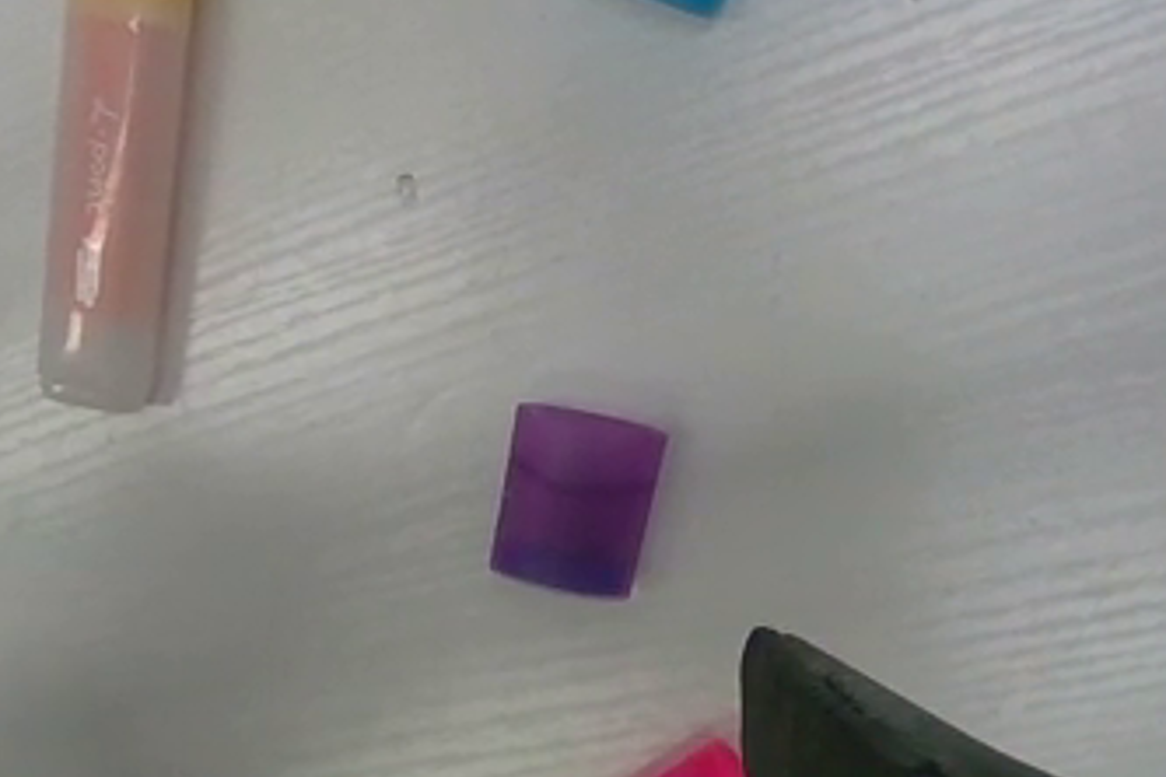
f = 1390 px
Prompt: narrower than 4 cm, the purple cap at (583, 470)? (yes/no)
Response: yes

